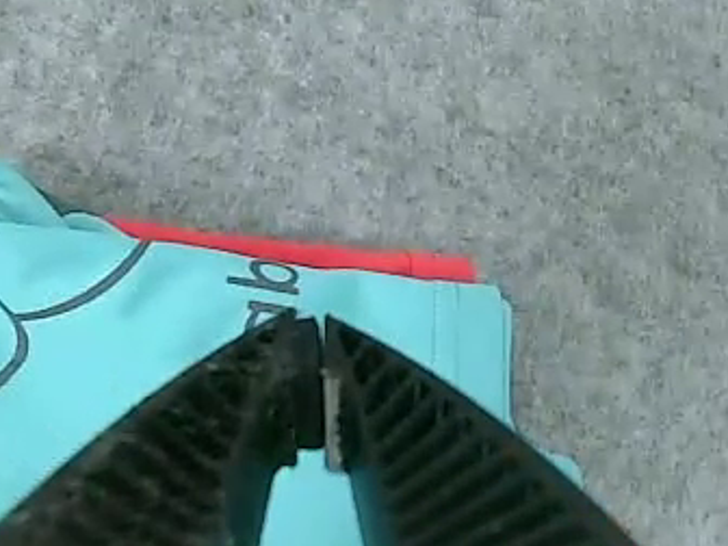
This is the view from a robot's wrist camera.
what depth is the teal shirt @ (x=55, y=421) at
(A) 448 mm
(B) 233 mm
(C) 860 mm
B
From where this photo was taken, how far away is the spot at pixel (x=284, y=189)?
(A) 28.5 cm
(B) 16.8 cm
A
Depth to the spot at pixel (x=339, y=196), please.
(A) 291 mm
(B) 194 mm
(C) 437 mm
A
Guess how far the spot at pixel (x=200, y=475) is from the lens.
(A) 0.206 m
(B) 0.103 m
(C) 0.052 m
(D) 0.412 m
B
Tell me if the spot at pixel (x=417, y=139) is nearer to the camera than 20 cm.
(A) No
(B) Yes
A
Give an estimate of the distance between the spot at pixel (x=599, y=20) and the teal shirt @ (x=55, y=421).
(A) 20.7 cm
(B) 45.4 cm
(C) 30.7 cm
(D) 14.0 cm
A
